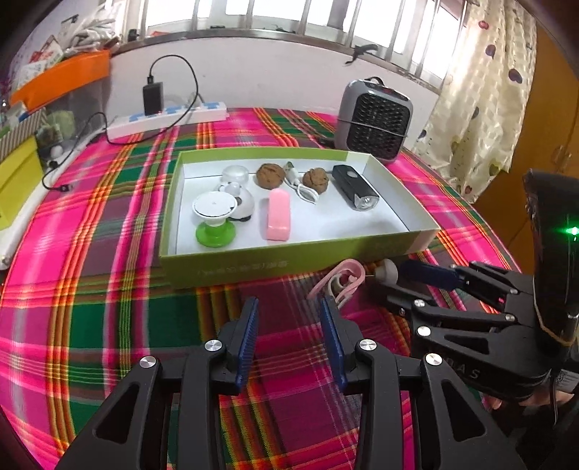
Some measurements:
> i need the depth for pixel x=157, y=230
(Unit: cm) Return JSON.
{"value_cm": 17.1}
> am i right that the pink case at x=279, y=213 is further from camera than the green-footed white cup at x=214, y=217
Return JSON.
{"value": true}
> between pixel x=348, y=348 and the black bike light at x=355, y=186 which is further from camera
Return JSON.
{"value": "black bike light at x=355, y=186"}
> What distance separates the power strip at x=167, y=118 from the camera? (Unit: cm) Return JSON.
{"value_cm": 32.4}
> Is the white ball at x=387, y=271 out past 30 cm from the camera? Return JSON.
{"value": false}
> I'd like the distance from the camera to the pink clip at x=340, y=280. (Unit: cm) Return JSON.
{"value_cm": 15.7}
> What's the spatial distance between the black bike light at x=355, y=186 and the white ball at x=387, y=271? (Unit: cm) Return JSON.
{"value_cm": 11.0}
